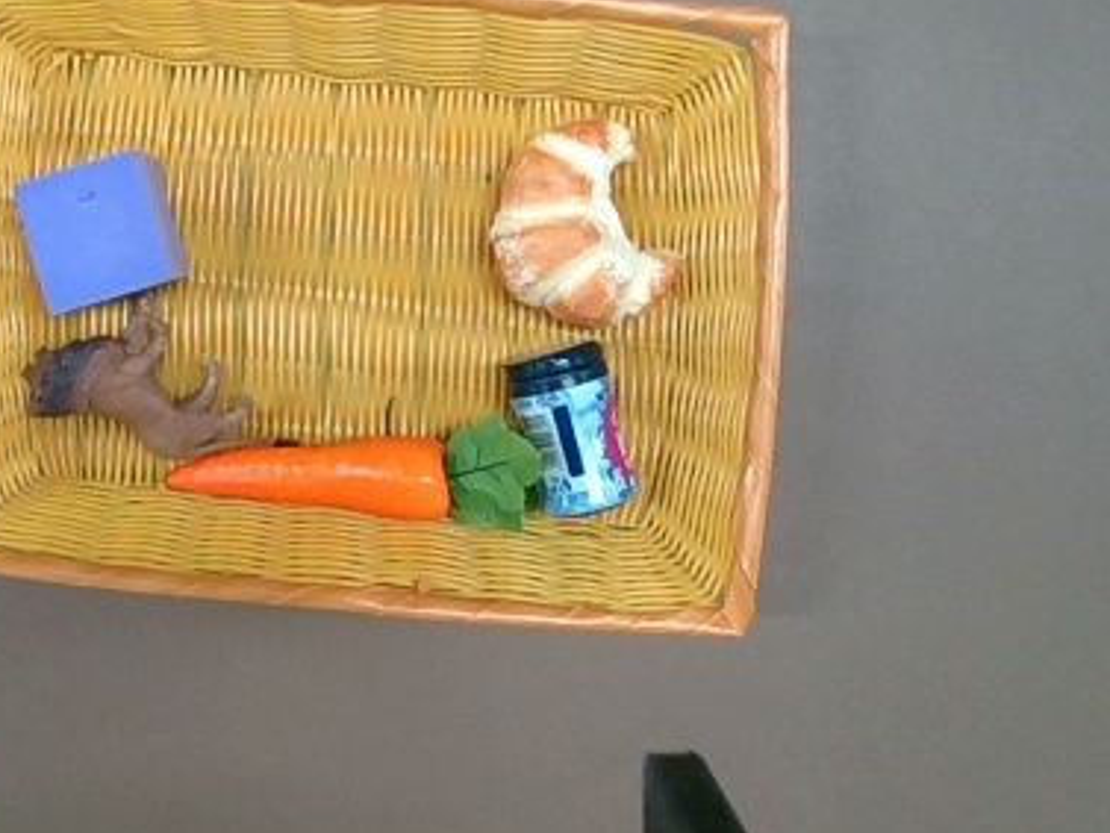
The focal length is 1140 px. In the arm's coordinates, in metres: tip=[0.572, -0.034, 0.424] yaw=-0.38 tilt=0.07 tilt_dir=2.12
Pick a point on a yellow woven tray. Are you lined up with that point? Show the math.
Yellow woven tray: pixel (334, 119)
Where the gripper would land: (409, 416)
Error right in the picture ≈ -0.037 m
Error up in the picture ≈ 0.149 m
Picture right, in the arm's axes = (cos(yaw), sin(yaw)) = (cos(-0.38), sin(-0.38)) = (0.929, -0.371)
Picture up, in the arm's axes = (-sin(yaw), cos(yaw)) = (0.371, 0.929)
Move = error right × picture right + error up × picture up = -0.037 × (0.929, -0.371) + 0.149 × (0.371, 0.929) = (0.021, 0.152) m
Goal = tip + move = (0.572, -0.034) + (0.021, 0.152) = (0.593, 0.118) m
Length of the move = √(0.021² + 0.152²) = 0.153 m
Lined up (within 0.02 m)? 0.153 ≥ 0.02, so no
